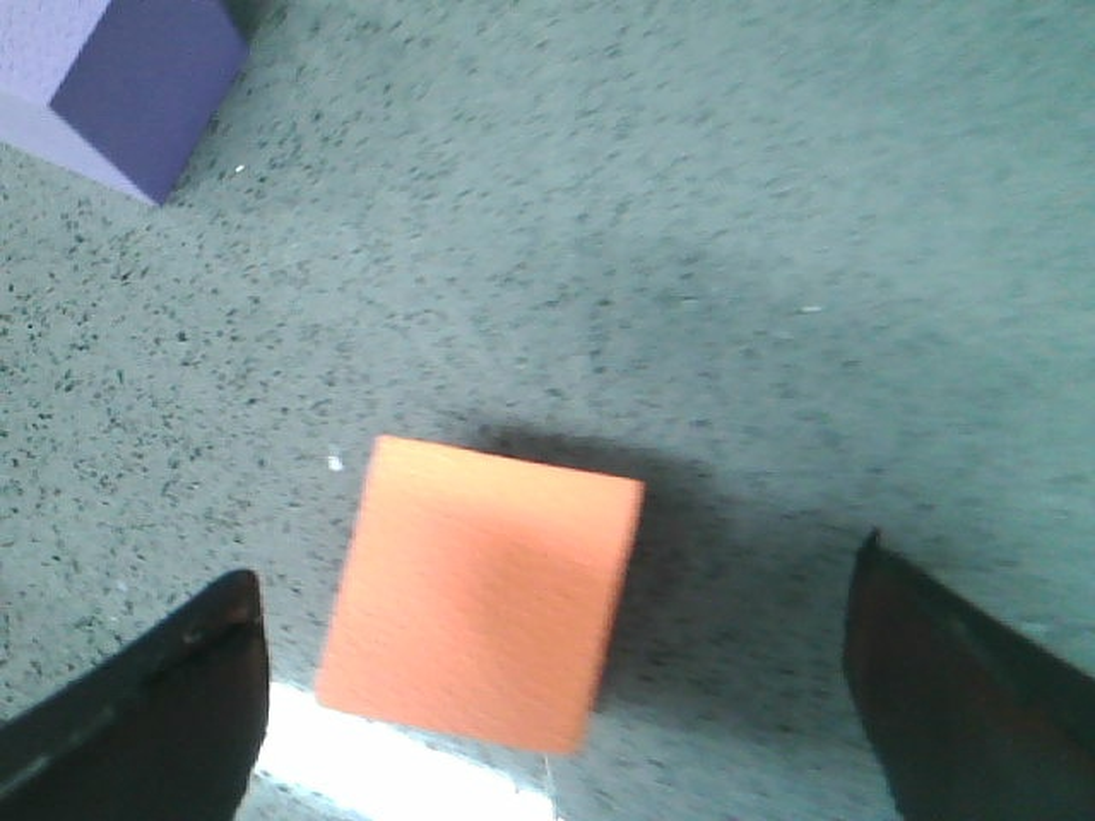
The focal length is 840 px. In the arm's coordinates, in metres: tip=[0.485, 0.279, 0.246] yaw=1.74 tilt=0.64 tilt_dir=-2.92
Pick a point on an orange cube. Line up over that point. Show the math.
Orange cube: at (485, 572)
Where the gripper would land: (574, 627)
Gap right in the picture ≈ -0.018 m
Gap up in the picture ≈ 0.011 m
Picture right, in the arm's axes = (cos(yaw), sin(yaw)) = (cos(1.74), sin(1.74)) = (-0.168, 0.986)
Picture up, in the arm's axes = (-sin(yaw), cos(yaw)) = (-0.986, -0.168)
Move = gap right × picture right + gap up × picture up = -0.018 × (-0.168, 0.986) + 0.011 × (-0.986, -0.168) = (-0.008, -0.020) m
Goal = tip + move = (0.485, 0.279) + (-0.008, -0.020) = (0.477, 0.259) m
Length of the move = √((-0.008)² + (-0.020)²) = 0.022 m
Already lined up (within 0.02 m)? 0.022 ≥ 0.02, so no
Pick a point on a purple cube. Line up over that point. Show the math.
Purple cube: at (112, 84)
Where the gripper would land: (574, 627)
Gap right in the picture ≈ -0.117 m
Gap up in the picture ≈ 0.139 m
Picture right, in the arm's axes = (cos(yaw), sin(yaw)) = (cos(1.74), sin(1.74)) = (-0.168, 0.986)
Picture up, in the arm's axes = (-sin(yaw), cos(yaw)) = (-0.986, -0.168)
Move = gap right × picture right + gap up × picture up = -0.117 × (-0.168, 0.986) + 0.139 × (-0.986, -0.168) = (-0.117, -0.139) m
Goal = tip + move = (0.485, 0.279) + (-0.117, -0.139) = (0.368, 0.140) m
Length of the move = √((-0.117)² + (-0.139)²) = 0.182 m
Already lined up (within 0.02 m)? 0.182 ≥ 0.02, so no
